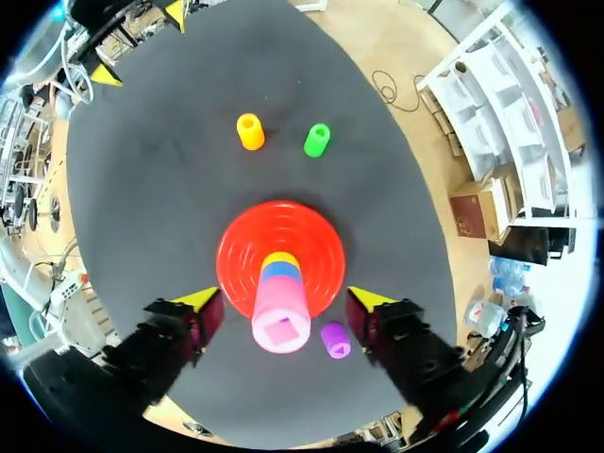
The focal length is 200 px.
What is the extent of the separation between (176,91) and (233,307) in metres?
0.38

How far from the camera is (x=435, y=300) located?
279 mm

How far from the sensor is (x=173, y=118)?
0.26m

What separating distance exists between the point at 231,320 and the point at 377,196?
28.5 centimetres

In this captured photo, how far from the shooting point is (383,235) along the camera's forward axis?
10.71 inches

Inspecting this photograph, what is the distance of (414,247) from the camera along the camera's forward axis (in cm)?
27.4

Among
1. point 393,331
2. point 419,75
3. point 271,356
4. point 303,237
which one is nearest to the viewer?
point 393,331

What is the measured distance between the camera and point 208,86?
0.839 feet

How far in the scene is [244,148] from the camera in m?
0.26

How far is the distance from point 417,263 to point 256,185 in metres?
0.28

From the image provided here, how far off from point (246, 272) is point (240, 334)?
11.7 cm

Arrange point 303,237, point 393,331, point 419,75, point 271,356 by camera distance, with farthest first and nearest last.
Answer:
point 419,75
point 271,356
point 303,237
point 393,331

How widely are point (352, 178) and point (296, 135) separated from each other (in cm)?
10.0

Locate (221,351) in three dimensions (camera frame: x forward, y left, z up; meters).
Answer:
(0.269, 0.118, -0.221)

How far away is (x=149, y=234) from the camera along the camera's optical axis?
0.26m

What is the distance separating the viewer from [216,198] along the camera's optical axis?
263 millimetres

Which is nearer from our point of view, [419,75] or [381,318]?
[381,318]

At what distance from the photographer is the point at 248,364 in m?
0.27

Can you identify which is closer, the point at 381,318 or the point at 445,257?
the point at 381,318

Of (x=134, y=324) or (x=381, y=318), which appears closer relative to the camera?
(x=381, y=318)

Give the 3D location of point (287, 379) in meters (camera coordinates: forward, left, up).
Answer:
(0.274, 0.007, -0.286)

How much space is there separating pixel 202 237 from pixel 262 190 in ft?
0.36

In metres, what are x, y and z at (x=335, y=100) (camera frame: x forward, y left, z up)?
(0.263, -0.069, 0.186)
